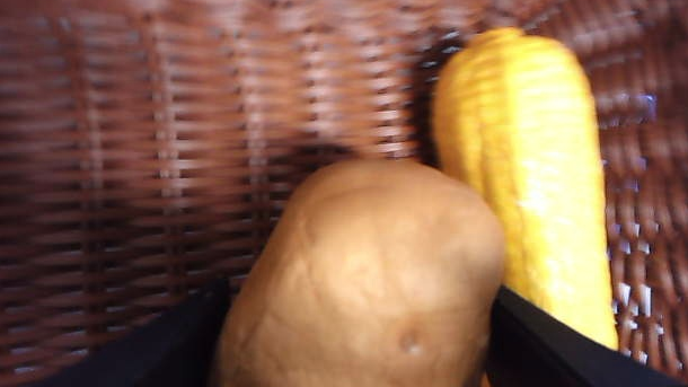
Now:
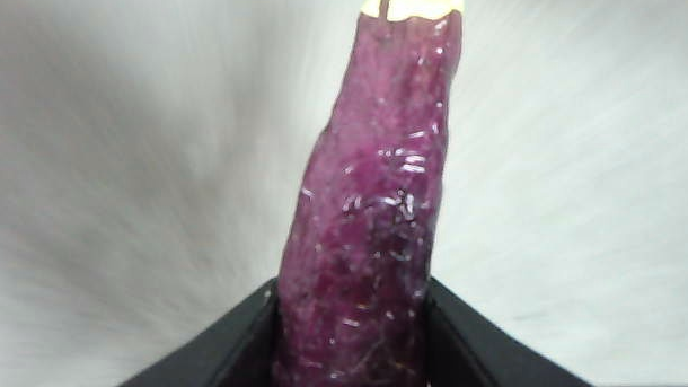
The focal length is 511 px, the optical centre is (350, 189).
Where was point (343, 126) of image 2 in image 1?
moved
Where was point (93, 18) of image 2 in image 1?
out of view
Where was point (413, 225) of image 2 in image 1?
moved
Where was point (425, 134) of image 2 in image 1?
moved
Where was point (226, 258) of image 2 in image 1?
out of view
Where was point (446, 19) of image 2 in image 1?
out of view
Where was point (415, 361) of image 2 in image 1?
on the gripper
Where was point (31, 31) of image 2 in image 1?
out of view
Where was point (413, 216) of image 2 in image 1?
moved
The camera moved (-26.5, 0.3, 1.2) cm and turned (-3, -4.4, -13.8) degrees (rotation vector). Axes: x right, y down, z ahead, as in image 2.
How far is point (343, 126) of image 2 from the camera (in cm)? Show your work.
In image 1: it moved, so can't triangulate
Depth by eye ≈ 10.3 cm
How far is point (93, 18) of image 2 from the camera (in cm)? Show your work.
In image 1: out of view, so can't triangulate
Depth by eye ≈ 24.0 cm
